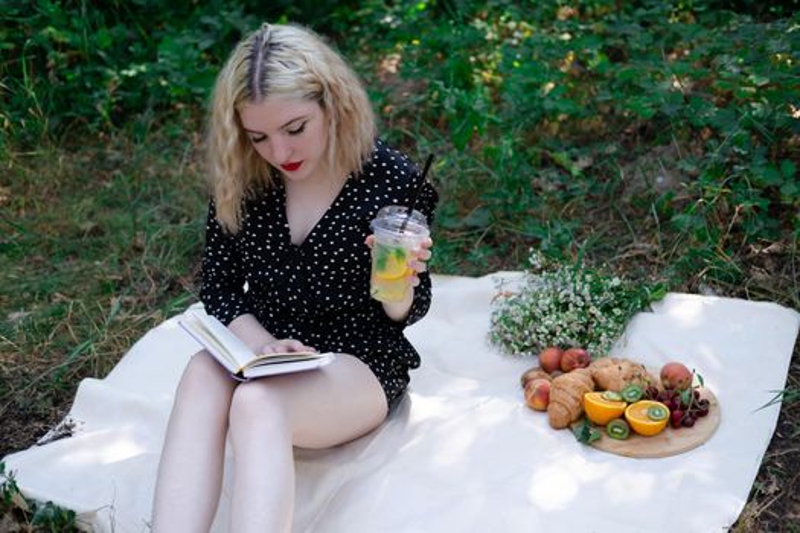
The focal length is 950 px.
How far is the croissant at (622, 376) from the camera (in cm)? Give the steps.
Edges: (591, 375), (653, 375)
True span ≈ 20.2 cm
Span in the image = 653 − 591 = 62 px
Distance from the camera = focal length × true span / span in the image = 950 × 20.2 / 62 = 309.5 cm
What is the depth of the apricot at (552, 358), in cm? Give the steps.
Edges: (551, 346), (551, 373)
True span ≈ 9.4 cm
Span in the image = 373 − 346 = 27 px
Distance from the camera = focal length × true span / span in the image = 950 × 9.4 / 27 = 330.7 cm
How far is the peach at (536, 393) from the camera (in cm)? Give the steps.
Edges: (538, 378), (538, 411)
True span ≈ 10.8 cm
Span in the image = 411 − 378 = 33 px
Distance from the camera = focal length × true span / span in the image = 950 × 10.8 / 33 = 310.9 cm
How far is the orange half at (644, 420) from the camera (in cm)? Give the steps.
Edges: (624, 415), (670, 415)
True span ≈ 14.2 cm
Span in the image = 670 − 624 = 46 px
Distance from the camera = focal length × true span / span in the image = 950 × 14.2 / 46 = 293.3 cm
